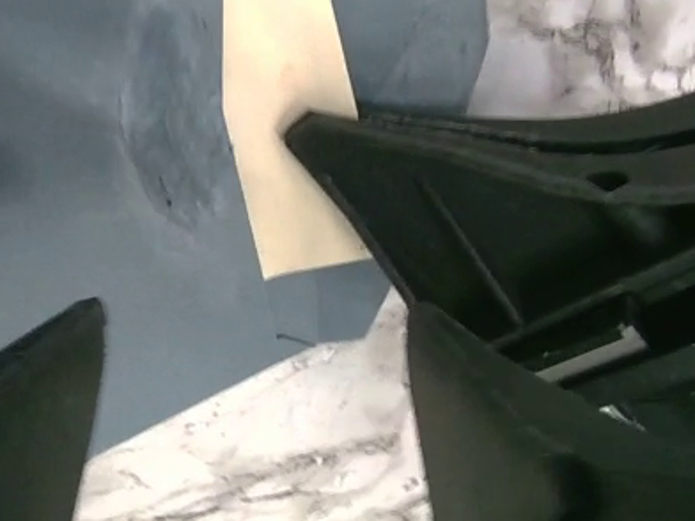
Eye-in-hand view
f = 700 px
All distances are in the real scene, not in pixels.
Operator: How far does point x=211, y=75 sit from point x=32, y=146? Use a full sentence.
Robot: From point x=32, y=146 to point x=211, y=75 it is 1.9 in.
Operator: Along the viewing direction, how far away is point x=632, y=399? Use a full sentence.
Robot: Along the camera's viewing axis, point x=632, y=399 is 7.6 in out.
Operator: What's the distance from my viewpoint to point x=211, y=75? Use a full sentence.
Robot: Point x=211, y=75 is at a depth of 6.8 in.
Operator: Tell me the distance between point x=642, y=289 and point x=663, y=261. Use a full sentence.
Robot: Measured in 3D, the distance from point x=642, y=289 to point x=663, y=261 is 0.4 in.
